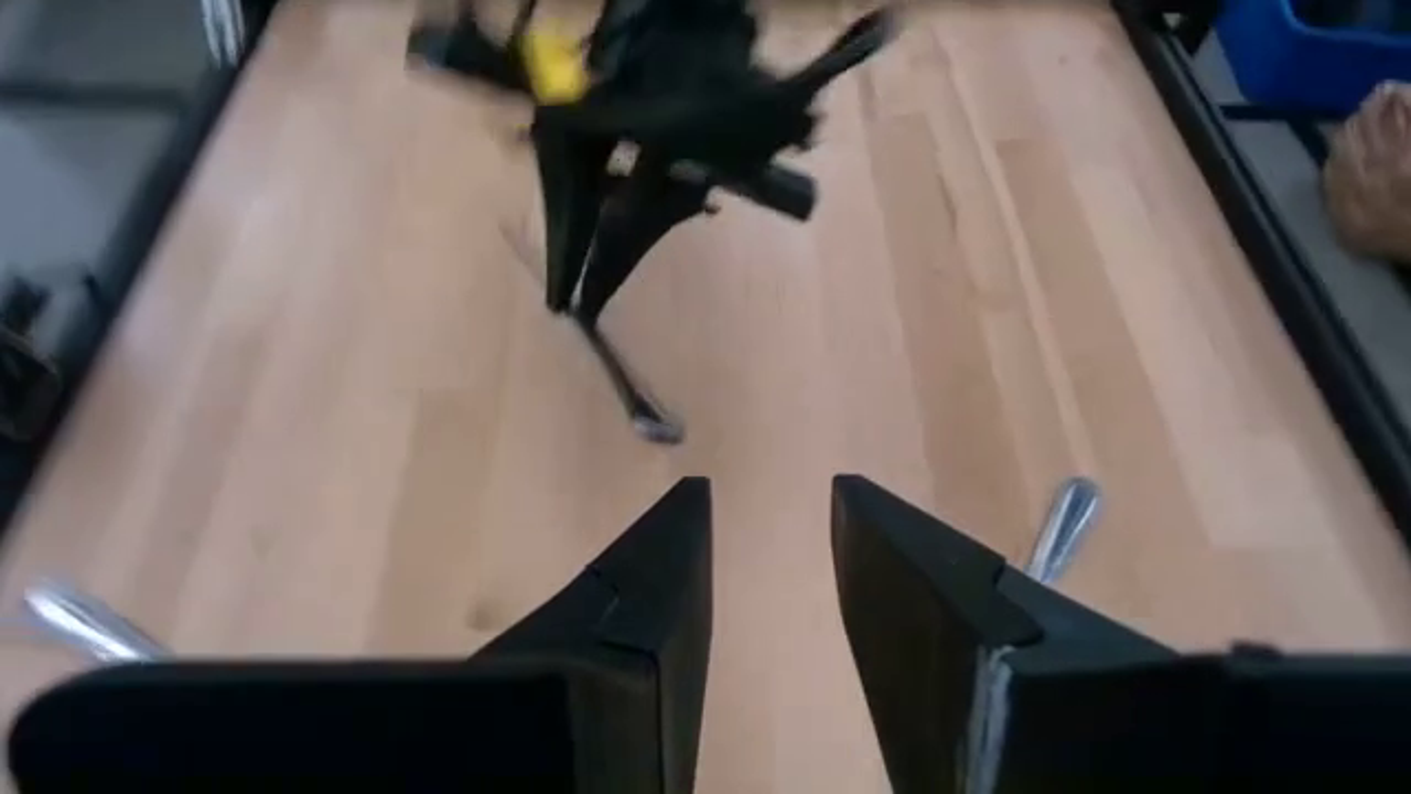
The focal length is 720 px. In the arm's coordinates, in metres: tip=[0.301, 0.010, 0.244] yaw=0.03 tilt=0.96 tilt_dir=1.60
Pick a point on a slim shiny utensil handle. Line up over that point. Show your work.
Slim shiny utensil handle: at (67, 609)
Where the gripper would land: (726, 755)
Gap right in the picture ≈ -0.309 m
Gap up in the picture ≈ 0.060 m
Picture right, in the arm's axes = (cos(yaw), sin(yaw)) = (cos(0.03), sin(0.03)) = (1.000, 0.030)
Picture up, in the arm's axes = (-sin(yaw), cos(yaw)) = (-0.030, 1.000)
Move = gap right · picture right + gap up · picture up = -0.309 · (1.000, 0.030) + 0.060 · (-0.030, 1.000) = (-0.311, 0.051) m
Goal = tip + move = (0.301, 0.010) + (-0.311, 0.051) = (-0.010, 0.061) m
Length of the move = √((-0.311)² + 0.051²) = 0.315 m
Lined up before the move (within 0.02 m)? 0.315 ≥ 0.02, so no
